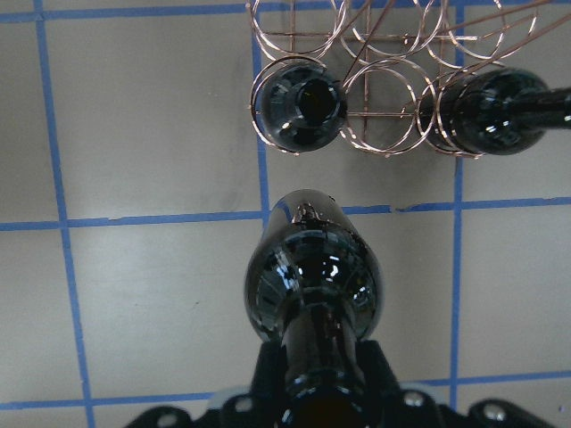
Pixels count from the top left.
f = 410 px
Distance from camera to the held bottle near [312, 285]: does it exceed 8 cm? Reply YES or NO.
YES
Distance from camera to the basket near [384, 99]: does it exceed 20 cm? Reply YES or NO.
YES
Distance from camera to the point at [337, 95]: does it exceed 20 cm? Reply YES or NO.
YES
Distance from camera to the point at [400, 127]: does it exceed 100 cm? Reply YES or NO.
NO
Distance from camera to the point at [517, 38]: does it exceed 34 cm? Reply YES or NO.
YES
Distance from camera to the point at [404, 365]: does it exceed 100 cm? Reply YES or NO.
NO
